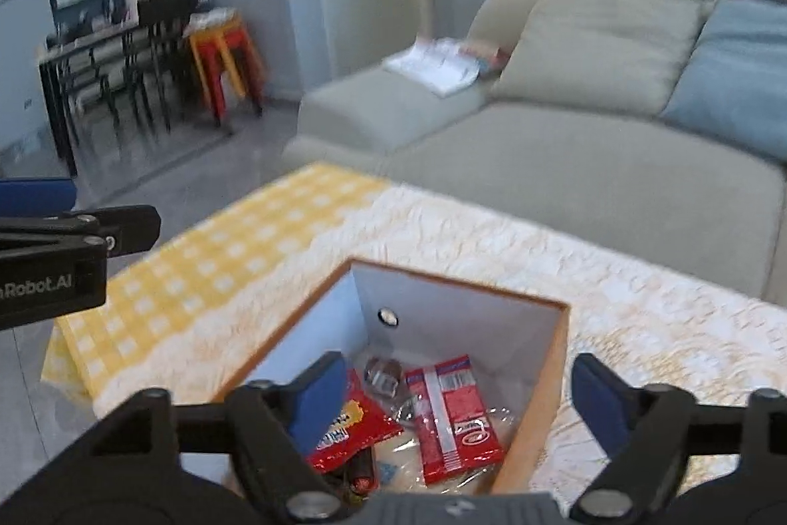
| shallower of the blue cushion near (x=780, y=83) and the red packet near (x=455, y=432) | the red packet |
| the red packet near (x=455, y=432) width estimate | 5.6 centimetres |
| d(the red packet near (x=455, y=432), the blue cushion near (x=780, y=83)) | 87.5 centimetres |
